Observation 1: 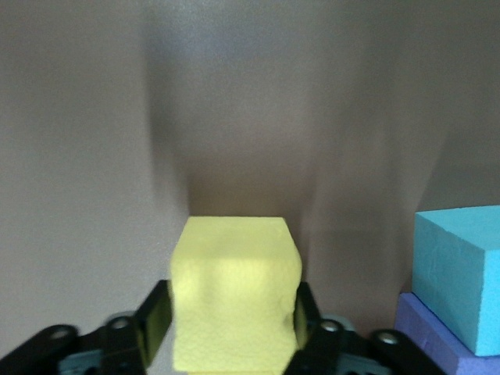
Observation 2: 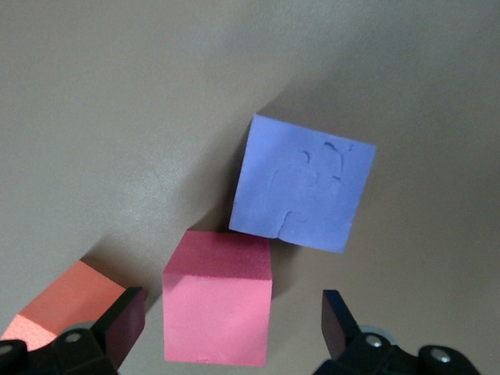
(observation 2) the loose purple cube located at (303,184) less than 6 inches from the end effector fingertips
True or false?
true
